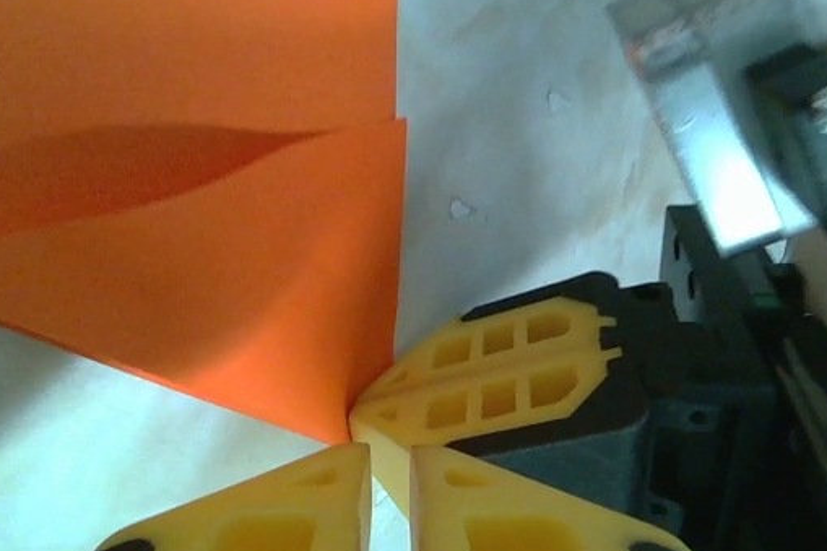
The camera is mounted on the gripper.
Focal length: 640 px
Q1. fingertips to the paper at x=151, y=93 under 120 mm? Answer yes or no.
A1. yes

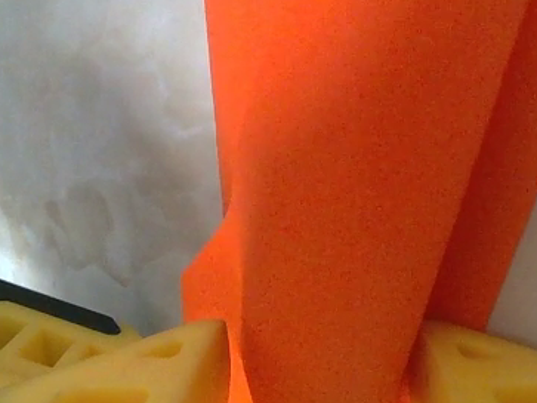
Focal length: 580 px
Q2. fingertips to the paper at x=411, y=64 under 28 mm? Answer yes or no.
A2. no

